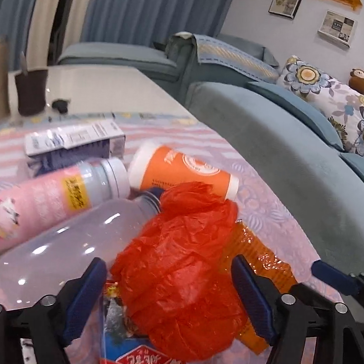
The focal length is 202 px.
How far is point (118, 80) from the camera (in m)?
0.588
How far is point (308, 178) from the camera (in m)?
0.508
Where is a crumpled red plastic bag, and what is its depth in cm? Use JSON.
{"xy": [179, 279], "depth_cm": 9.1}
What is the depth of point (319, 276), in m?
0.152
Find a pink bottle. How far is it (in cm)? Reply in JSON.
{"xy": [23, 213], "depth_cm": 12.3}
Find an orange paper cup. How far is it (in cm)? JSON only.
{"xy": [183, 170], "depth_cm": 21.0}
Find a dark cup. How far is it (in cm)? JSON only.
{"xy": [31, 92], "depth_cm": 28.0}
